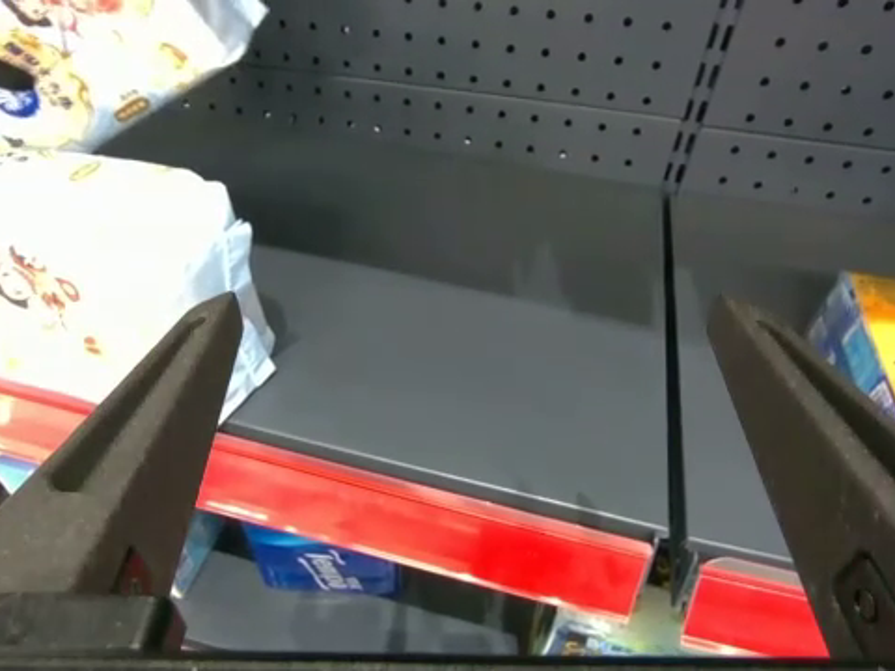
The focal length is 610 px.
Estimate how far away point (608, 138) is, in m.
0.460
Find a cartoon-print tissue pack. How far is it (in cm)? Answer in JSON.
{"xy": [27, 258], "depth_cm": 24.3}
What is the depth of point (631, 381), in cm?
33.4
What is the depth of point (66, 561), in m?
0.066
